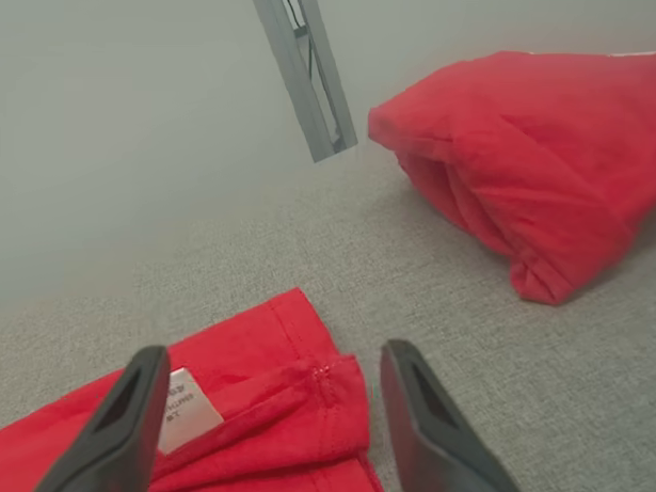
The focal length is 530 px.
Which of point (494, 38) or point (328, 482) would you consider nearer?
point (328, 482)

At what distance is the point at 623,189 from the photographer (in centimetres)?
23.3

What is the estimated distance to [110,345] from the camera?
0.316m

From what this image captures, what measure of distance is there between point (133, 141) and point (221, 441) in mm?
584

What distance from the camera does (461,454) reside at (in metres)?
0.079

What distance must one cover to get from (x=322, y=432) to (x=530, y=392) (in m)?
0.080

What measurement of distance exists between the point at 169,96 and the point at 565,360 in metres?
0.605

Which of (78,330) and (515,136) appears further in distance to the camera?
(78,330)

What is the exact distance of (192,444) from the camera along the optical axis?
0.617ft

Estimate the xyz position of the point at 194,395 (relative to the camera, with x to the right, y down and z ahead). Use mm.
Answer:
(-48, 53, 180)

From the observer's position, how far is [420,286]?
26.4cm

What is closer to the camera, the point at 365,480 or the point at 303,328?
the point at 365,480

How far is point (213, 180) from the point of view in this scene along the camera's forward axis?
0.737 m

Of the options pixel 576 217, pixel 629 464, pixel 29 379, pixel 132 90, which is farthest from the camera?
pixel 132 90

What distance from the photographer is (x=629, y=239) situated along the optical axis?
227 mm

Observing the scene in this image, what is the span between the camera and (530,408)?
0.638 feet

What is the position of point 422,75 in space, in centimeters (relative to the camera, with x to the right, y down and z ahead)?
(12.3, -22.4, 74.9)

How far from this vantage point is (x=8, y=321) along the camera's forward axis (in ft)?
1.335

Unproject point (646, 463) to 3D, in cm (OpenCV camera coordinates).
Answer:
(10.0, 6.9, 16.8)

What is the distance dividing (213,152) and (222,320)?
0.492 meters

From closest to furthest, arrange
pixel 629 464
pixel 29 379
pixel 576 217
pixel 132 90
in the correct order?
pixel 629 464 → pixel 576 217 → pixel 29 379 → pixel 132 90

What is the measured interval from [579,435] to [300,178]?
0.301 m

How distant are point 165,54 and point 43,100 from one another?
6.46 inches
